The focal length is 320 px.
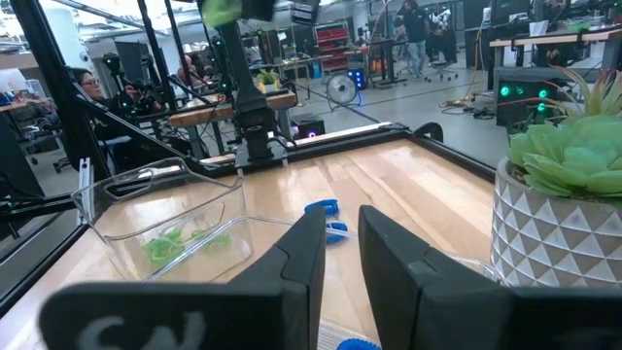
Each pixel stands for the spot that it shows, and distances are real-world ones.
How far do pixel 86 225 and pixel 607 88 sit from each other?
800 mm

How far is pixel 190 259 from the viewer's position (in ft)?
1.207

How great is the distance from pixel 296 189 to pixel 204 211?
29.0 centimetres

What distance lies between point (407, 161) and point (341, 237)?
314mm

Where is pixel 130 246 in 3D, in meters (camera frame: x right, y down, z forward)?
(-0.189, 0.074, 0.329)

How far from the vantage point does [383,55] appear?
4493 millimetres

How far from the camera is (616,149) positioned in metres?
0.209

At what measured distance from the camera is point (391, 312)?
0.245ft

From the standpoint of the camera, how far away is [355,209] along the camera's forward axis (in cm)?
51.7

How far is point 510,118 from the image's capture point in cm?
306.4

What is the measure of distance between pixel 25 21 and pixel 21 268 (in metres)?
0.460

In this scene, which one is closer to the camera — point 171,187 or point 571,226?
point 571,226

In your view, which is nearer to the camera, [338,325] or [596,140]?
[596,140]

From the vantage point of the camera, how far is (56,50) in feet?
2.089

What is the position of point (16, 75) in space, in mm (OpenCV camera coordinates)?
(-3559, -1218, 3776)

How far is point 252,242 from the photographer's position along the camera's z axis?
0.438 metres

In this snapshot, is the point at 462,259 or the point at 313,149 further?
the point at 313,149

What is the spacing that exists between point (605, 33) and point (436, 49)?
9.108ft

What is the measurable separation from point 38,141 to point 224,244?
4431 millimetres

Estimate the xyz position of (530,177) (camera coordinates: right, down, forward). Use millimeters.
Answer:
(172, 1, 244)

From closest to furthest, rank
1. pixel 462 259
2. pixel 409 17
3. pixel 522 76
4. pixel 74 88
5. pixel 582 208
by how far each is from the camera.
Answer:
pixel 582 208 < pixel 462 259 < pixel 74 88 < pixel 522 76 < pixel 409 17

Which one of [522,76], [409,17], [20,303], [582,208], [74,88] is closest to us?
[582,208]

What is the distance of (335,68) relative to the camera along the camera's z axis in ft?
14.420
